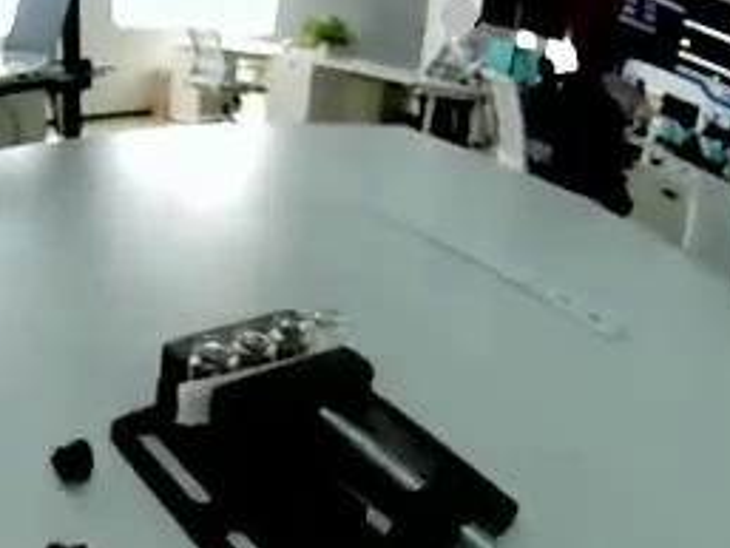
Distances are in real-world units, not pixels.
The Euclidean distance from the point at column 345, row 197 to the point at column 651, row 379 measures 391mm.
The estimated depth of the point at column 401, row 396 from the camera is 349mm.
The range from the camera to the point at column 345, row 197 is 707mm.
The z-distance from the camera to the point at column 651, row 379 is 471mm.
